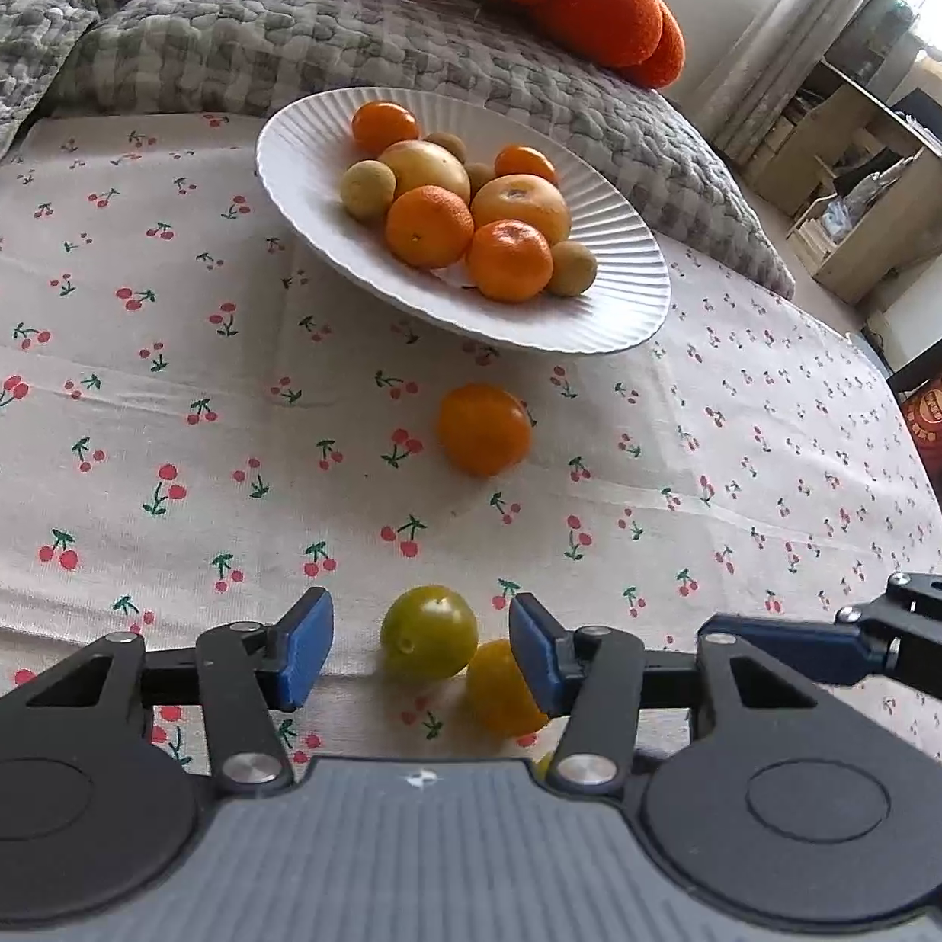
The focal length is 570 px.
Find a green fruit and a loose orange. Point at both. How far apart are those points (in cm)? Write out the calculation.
Green fruit: pixel (429, 631), depth ≈ 15.6 cm
Loose orange: pixel (482, 428), depth ≈ 20.1 cm
Offset in the image plane ≈ 6.3 cm
Depth offset = 20.1 - 15.6 = 4.5 cm
Straight-line distance = √(offset in the image plane² + depth offset²) = √(6.3² + 4.5²) = 7.7 cm
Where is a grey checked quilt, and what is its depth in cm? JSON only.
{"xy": [284, 34], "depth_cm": 26.1}
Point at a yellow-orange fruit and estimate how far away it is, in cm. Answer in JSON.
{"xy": [503, 687], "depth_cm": 15.8}
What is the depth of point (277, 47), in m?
0.26
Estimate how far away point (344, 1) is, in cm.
29.0
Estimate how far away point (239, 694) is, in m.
0.08
